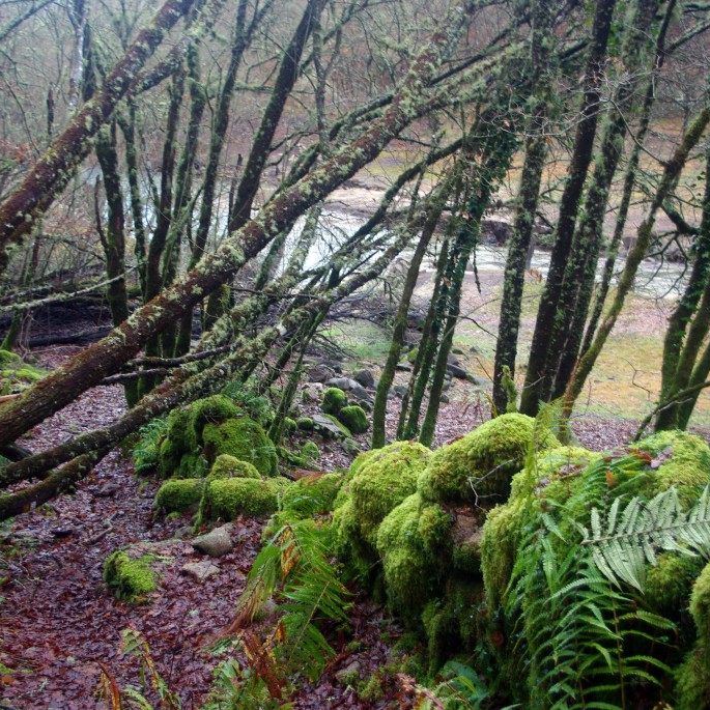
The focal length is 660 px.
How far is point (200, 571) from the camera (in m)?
6.062
